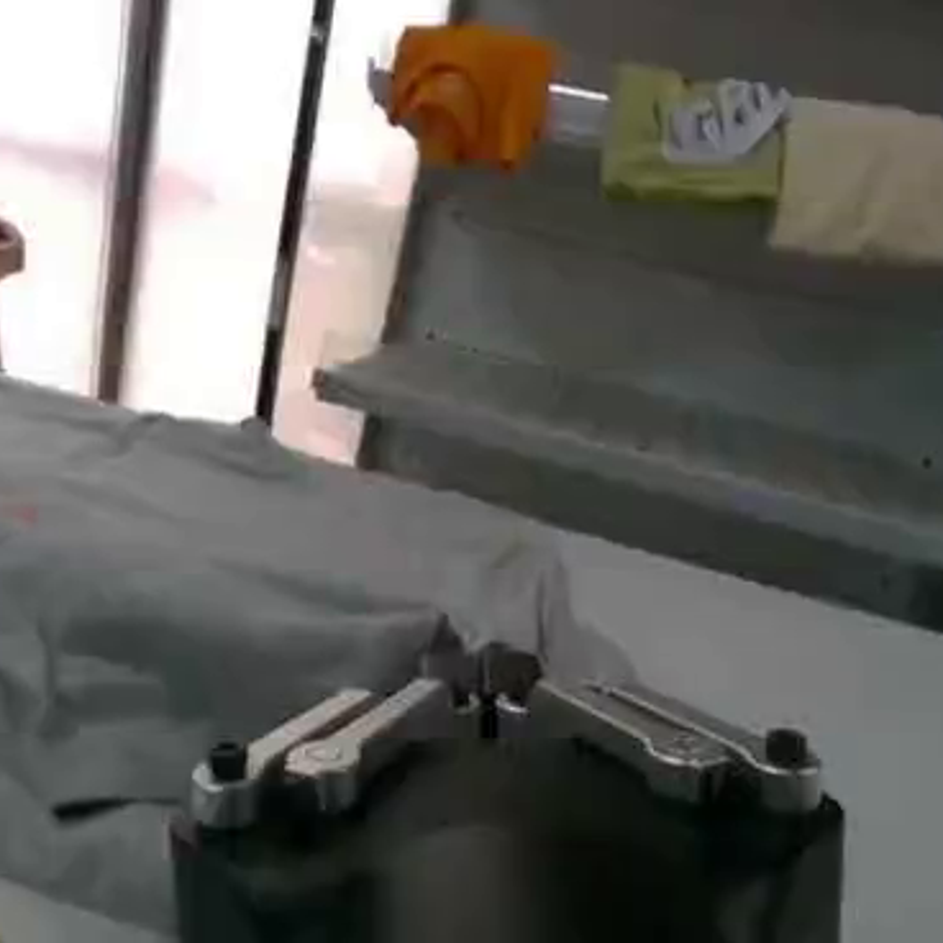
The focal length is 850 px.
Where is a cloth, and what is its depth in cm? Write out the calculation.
Pixel: (877, 162)
Edge pixels: (866, 257), (888, 108)
Span in the image = sqrt((888 - 866)^2 + (257 - 108)^2) = 151 px
Real span: about 15.4 cm
Depth = focal length * real span / span in the image = 850 * 15.4 / 151 = 86.7 cm
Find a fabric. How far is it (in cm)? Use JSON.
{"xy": [657, 93], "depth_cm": 92.1}
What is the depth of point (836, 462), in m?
1.176
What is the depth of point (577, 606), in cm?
40.3
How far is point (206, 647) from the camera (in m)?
0.268
